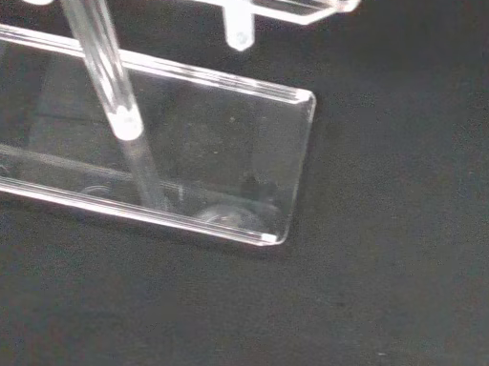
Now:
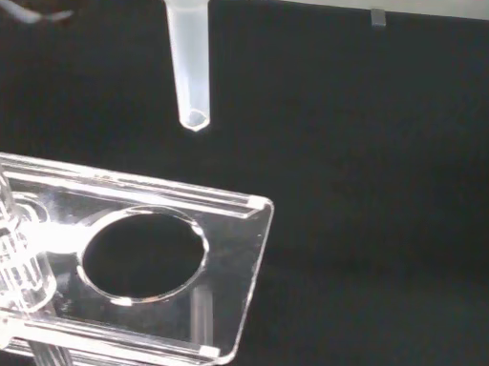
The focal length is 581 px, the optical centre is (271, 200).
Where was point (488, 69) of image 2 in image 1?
out of view
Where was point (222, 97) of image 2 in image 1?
out of view
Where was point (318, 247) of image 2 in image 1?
out of view
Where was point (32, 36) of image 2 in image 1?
out of view
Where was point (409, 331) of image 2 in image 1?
[483, 39]
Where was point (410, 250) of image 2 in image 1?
out of view
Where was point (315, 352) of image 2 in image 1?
[376, 60]
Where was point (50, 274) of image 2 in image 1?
out of view
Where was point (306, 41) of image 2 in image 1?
out of view
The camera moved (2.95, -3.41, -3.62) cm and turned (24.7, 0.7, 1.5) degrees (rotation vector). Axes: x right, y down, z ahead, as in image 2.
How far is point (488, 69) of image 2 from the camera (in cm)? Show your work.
In image 1: out of view, so can't triangulate
Depth: about 66.8 cm
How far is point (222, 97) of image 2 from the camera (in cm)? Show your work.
In image 1: out of view, so can't triangulate
Depth: about 60.1 cm
